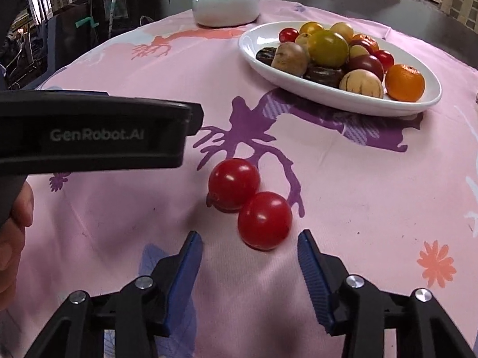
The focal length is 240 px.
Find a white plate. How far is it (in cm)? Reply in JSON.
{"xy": [263, 36], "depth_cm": 29.6}
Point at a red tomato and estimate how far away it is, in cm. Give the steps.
Location: (265, 219)
Opposite edges: (256, 249), (272, 192)
Apparent span = sqrt((272 - 256)**2 + (249 - 192)**2) = 59 px
Actual span ~ 3.0 cm
Depth = focal length * actual span / apparent span = 240 * 3.0 / 59 = 12.2 cm
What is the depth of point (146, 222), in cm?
13.9
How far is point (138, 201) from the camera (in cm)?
14.9
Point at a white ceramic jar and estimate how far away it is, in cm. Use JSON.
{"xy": [224, 2], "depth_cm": 35.4}
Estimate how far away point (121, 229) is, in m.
0.14
